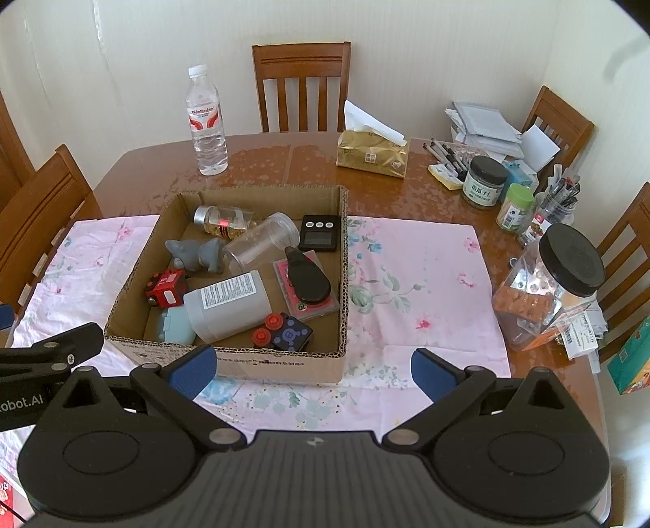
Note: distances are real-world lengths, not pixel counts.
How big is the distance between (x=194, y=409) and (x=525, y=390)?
3.48 inches

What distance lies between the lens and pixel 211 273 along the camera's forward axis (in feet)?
1.24

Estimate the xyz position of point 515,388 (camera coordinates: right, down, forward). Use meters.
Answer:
(0.063, 0.035, 0.075)

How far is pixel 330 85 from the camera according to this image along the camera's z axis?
104.1 cm

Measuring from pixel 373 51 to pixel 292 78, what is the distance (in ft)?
1.15

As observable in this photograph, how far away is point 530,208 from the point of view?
0.39 metres

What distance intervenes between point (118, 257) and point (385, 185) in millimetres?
475

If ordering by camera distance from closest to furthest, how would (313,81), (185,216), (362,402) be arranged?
(362,402) < (185,216) < (313,81)

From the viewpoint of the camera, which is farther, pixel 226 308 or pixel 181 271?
pixel 181 271

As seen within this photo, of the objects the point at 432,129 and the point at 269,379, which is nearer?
the point at 269,379

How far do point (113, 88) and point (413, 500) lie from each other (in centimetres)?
166.4

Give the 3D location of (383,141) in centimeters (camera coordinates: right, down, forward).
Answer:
(12.4, -25.1, 50.0)

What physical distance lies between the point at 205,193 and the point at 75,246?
0.30m

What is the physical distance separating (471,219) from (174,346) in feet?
1.57

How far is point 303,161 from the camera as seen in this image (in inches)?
22.30

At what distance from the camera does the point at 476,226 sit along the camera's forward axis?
17.89 inches

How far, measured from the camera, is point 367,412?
28.8 cm

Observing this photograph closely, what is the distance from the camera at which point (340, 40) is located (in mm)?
912

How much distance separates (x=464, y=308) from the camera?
35.8 cm

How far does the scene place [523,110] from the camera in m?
1.03

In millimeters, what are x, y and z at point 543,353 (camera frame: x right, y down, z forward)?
(307, 100, 313)

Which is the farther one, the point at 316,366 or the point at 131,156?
the point at 131,156

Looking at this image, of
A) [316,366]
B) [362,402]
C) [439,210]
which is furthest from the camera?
[439,210]
